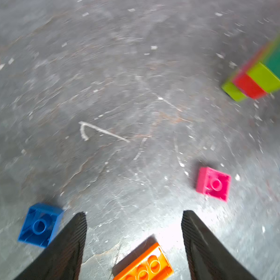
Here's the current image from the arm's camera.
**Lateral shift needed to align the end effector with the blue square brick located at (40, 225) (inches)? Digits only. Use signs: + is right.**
-3.9

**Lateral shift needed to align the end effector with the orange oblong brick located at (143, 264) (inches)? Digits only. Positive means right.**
0.4

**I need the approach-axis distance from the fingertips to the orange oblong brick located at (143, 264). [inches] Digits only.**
1.4

